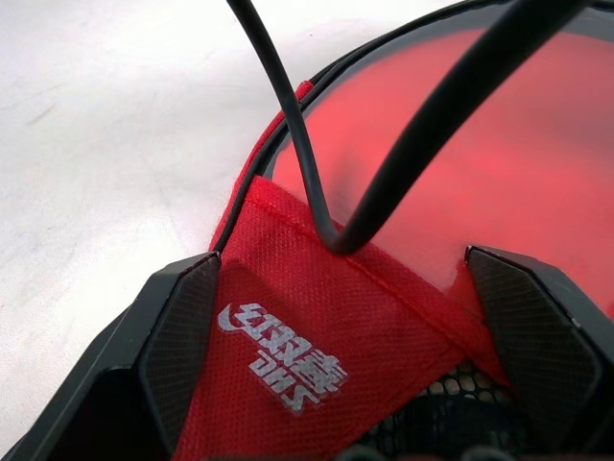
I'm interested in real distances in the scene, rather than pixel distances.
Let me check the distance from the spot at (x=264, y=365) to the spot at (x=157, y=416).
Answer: 3 centimeters.
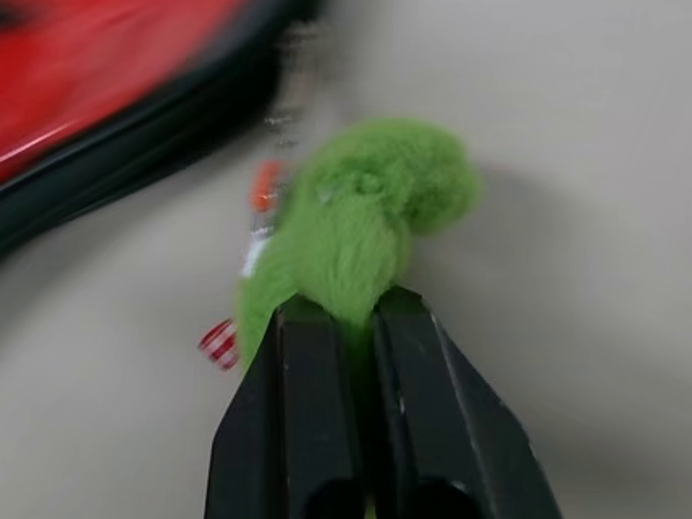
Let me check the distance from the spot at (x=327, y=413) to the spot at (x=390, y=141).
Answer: 5 centimeters.
